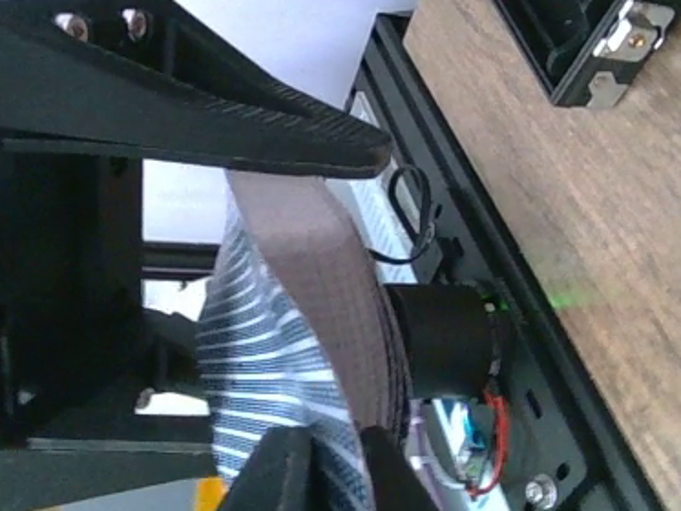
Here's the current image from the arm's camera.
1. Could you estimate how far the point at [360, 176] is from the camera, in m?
0.127 metres.
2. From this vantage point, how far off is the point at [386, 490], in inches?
Roughly 2.9 inches.
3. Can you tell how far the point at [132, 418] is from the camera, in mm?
The camera is 158 millimetres from the point at [132, 418].
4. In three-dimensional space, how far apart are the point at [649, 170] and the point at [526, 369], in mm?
The distance is about 117 millimetres.
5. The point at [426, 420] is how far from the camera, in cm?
Roughly 46.2 centimetres.
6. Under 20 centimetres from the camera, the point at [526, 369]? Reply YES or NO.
NO
